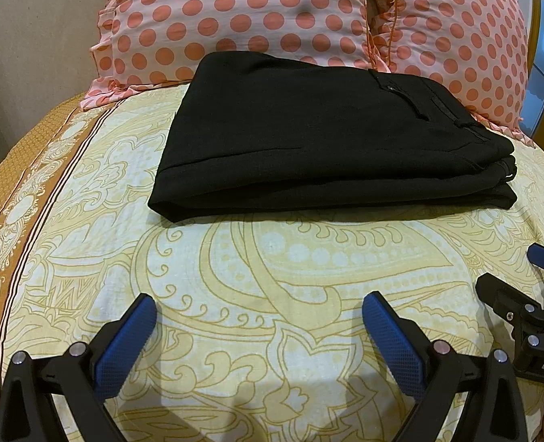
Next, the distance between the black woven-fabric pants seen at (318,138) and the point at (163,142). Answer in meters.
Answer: about 0.134 m
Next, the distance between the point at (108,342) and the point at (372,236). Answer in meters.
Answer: about 0.143 m
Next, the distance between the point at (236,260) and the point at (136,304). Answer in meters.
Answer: about 0.056 m
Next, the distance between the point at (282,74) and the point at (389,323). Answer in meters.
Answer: about 0.252 m
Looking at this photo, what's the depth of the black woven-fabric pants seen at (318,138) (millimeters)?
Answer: about 168 mm
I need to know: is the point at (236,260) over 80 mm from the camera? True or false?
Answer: true
